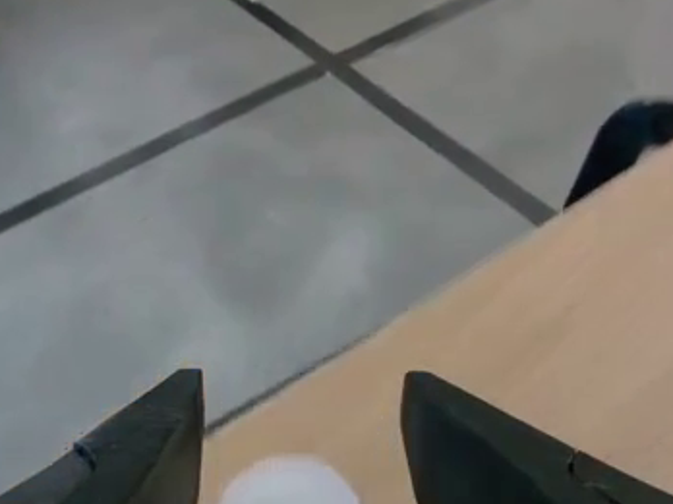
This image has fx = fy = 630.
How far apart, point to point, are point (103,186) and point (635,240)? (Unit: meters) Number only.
1.60

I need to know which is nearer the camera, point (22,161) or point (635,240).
point (635,240)

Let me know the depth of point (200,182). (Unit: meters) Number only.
1.65

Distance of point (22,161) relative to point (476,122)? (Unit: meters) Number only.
1.28

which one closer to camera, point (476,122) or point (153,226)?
point (153,226)

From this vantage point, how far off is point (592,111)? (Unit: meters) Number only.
1.81

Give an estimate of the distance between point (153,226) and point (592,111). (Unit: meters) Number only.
1.22

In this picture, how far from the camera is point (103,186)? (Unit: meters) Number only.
1.64

